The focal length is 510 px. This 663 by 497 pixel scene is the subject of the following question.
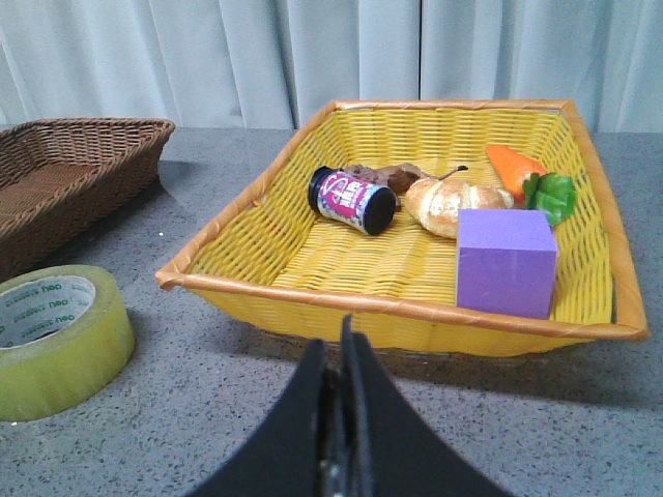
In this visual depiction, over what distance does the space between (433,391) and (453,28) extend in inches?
20.46

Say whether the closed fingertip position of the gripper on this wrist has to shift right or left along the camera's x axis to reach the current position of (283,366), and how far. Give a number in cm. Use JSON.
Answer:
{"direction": "left", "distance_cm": 3.4}

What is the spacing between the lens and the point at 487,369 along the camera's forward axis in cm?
33.8

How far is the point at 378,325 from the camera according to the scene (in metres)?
0.316

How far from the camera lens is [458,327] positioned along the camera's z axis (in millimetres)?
297

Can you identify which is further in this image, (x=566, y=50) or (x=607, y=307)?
(x=566, y=50)

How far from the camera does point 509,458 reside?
28.2cm

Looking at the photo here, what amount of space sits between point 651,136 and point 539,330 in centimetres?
53.5

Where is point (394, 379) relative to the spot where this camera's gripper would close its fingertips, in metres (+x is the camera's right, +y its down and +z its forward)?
(0.040, 0.062, 0.220)

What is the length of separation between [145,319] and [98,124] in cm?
37.2

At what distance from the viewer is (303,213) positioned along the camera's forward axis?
507 millimetres

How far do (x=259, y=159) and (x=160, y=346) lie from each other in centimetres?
36.9

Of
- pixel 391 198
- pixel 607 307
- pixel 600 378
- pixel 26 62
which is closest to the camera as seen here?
pixel 607 307

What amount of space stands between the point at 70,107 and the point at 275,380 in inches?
30.34

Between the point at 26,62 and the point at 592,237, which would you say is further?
the point at 26,62

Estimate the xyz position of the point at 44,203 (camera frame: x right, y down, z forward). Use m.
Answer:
(-0.254, -0.029, 0.459)

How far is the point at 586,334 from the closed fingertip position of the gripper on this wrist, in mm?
205

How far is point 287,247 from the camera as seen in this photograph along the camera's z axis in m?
0.462

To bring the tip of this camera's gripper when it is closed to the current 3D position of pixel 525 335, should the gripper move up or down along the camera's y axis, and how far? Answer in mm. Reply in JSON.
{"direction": "down", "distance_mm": 25}

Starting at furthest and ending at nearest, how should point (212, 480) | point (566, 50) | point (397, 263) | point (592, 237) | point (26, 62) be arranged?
1. point (26, 62)
2. point (566, 50)
3. point (397, 263)
4. point (592, 237)
5. point (212, 480)

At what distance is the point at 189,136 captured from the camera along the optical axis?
31.99 inches

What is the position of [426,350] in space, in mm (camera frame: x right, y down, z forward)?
(65, 76, 339)

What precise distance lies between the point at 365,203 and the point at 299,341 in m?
0.145

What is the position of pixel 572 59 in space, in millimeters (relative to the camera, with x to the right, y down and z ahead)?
(313, -227, 660)

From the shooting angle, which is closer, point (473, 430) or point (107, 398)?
point (473, 430)

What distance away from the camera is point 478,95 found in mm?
710

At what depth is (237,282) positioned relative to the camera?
32.3 centimetres
